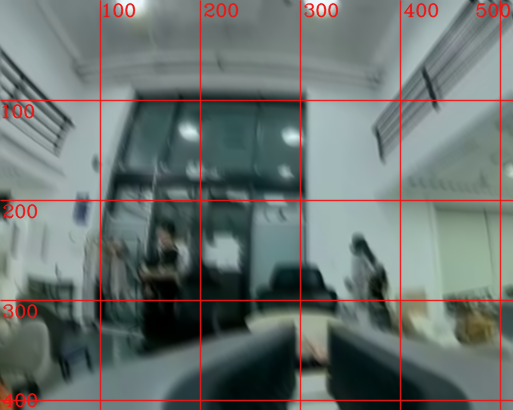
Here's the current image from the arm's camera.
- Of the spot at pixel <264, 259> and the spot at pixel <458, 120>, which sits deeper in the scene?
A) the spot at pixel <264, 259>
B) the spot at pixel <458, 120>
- A
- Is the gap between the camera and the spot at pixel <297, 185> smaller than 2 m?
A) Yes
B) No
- B
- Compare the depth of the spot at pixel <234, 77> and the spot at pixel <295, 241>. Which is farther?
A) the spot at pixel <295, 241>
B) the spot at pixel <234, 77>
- B
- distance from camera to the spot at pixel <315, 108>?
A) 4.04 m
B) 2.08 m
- A
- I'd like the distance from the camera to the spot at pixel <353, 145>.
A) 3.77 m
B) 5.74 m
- A
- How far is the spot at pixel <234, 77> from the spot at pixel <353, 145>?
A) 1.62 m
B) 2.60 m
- B
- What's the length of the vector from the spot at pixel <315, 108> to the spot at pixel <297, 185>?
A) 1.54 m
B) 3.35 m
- A
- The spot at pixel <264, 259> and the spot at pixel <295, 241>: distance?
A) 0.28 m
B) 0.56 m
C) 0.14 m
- B
